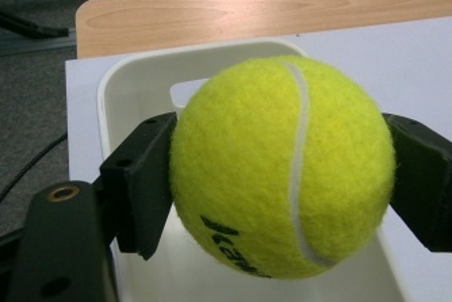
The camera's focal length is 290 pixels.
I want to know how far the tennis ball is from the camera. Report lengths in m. About 0.058 m.
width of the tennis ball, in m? About 0.055 m.
